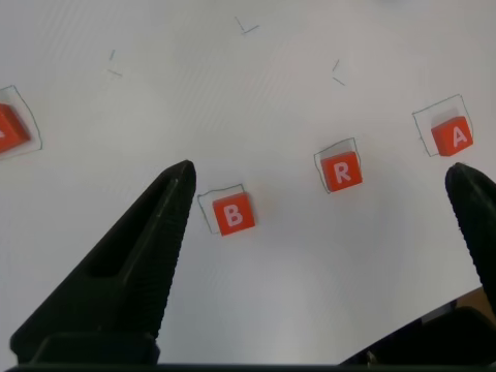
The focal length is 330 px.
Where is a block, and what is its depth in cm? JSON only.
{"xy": [454, 138], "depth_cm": 31.7}
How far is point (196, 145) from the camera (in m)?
0.281
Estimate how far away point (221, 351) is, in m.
0.307
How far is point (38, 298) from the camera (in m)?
0.269
